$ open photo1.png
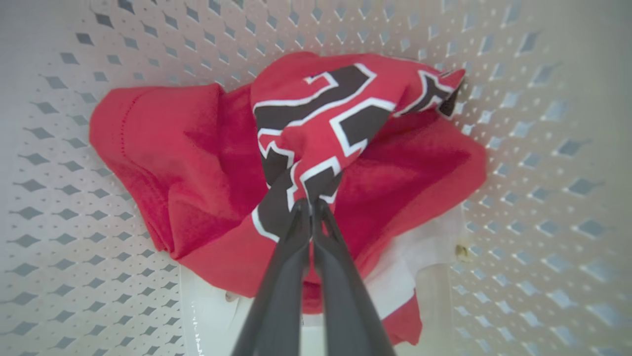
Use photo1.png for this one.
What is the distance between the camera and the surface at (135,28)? 99 mm
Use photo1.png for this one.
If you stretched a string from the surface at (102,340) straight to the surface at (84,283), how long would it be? 36 mm
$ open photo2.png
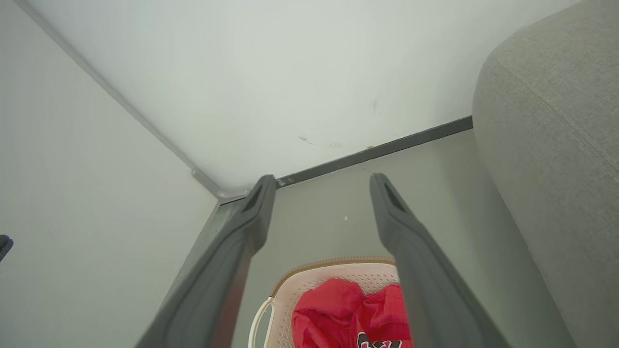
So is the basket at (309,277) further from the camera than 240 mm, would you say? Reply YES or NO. YES
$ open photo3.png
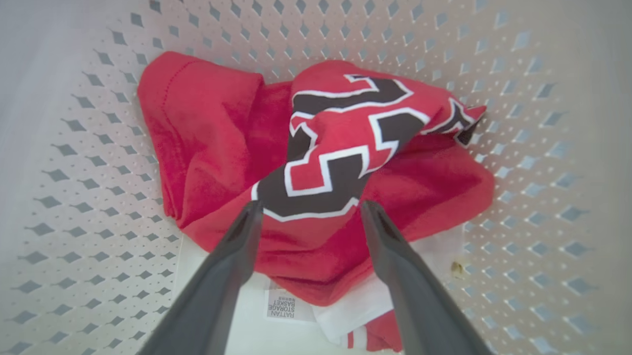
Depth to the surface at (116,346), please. 143 mm
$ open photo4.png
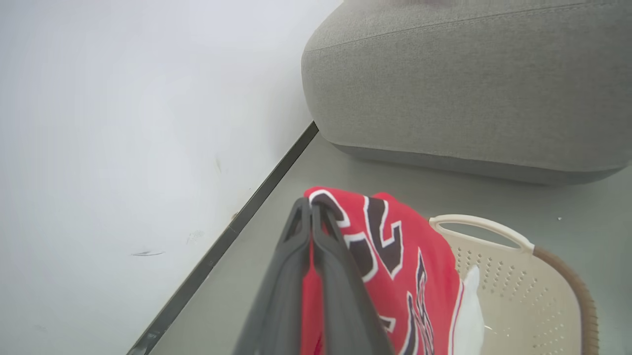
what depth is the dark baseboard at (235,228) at 672 mm
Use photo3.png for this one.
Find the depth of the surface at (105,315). 139 mm
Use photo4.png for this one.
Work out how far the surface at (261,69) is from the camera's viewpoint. 644 mm
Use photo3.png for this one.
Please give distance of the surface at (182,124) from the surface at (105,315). 119 mm
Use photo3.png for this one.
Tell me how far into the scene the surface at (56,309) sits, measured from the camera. 113 mm
